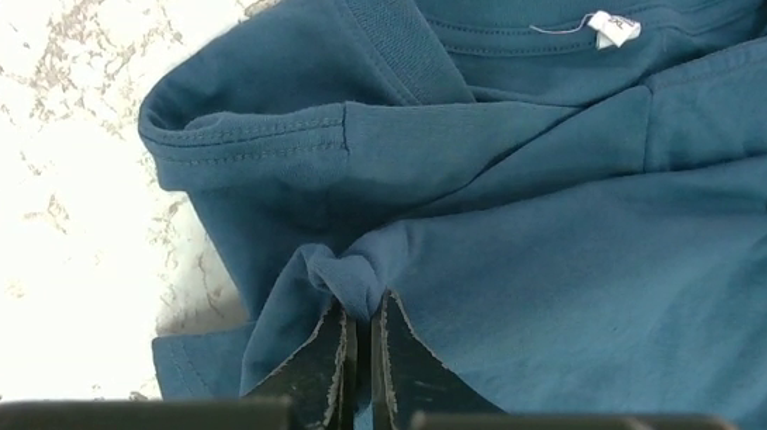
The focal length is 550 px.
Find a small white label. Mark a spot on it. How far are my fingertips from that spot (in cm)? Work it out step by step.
Where the fingertips would meet: pixel (366, 304), depth ≈ 14.9 cm
Small white label: pixel (615, 30), depth ≈ 19.4 cm
Ahead = object depth - fingertip depth = 19.4 - 14.9 = 4.5 cm
Right of the fingertips ≈ 8.8 cm
Down from the fingertips ≈ -9.1 cm
Total distance = √(ahead² + right² + down²) = √(4.5² + 8.8² + (-9.1)²) = 13.4 cm
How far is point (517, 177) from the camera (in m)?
0.193
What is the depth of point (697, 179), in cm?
20.4
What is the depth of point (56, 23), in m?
0.169
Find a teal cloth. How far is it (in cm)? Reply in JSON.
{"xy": [556, 197], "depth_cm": 19.2}
